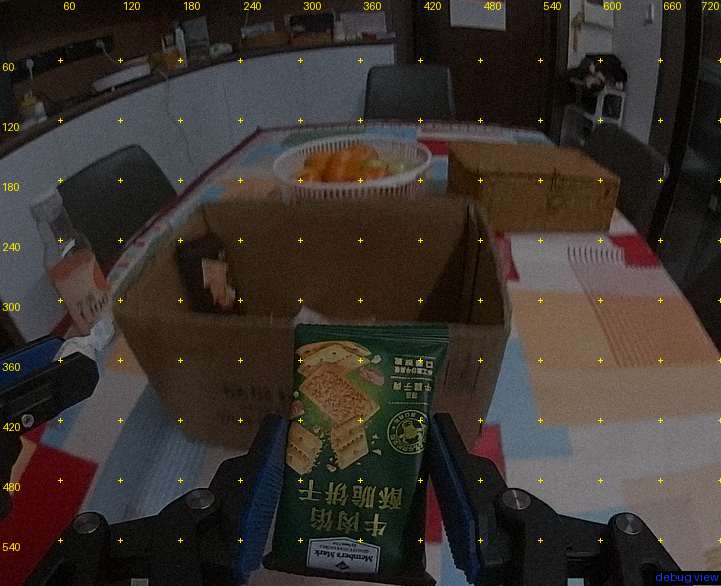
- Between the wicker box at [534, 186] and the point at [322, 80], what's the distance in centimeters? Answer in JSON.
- {"result_cm": 166.5}
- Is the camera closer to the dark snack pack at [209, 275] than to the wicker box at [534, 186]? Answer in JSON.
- {"result": true}
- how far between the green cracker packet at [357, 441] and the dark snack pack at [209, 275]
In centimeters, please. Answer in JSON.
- {"result_cm": 23.8}
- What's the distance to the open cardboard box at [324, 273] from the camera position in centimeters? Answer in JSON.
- {"result_cm": 35.7}
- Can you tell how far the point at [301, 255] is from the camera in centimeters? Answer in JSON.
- {"result_cm": 34.8}
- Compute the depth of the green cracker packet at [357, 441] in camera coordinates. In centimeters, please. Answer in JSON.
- {"result_cm": 10.8}
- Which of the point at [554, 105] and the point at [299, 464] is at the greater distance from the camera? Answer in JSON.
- {"result": "point at [554, 105]"}
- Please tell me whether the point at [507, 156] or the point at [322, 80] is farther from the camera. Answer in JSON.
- {"result": "point at [322, 80]"}
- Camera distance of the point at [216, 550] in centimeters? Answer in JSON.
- {"result_cm": 6.0}
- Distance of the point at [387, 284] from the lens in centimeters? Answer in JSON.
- {"result_cm": 35.4}
